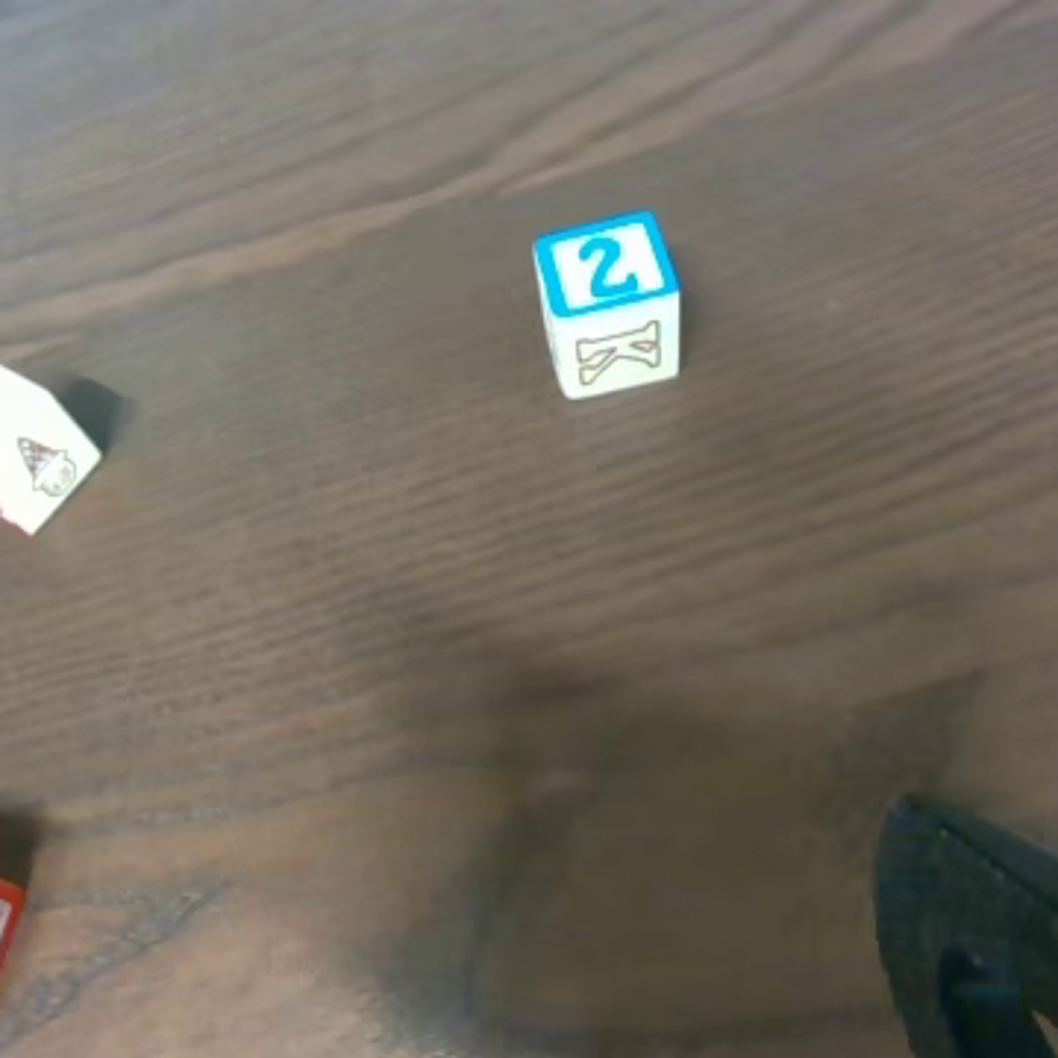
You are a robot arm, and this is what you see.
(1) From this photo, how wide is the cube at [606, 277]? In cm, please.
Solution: Looks like 3.1 centimetres.
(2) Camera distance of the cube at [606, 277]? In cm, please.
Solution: About 22.2 centimetres from the camera.
